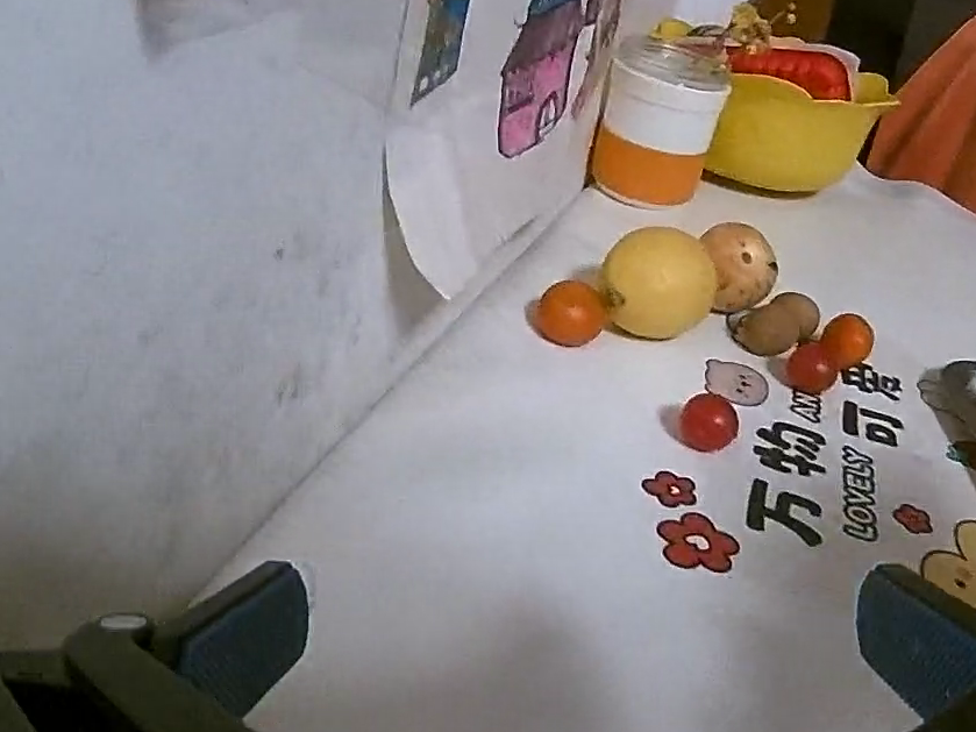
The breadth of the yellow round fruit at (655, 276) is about 5.9 centimetres.
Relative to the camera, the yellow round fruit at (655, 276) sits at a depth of 41.5 centimetres.
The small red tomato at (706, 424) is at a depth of 35.9 centimetres.
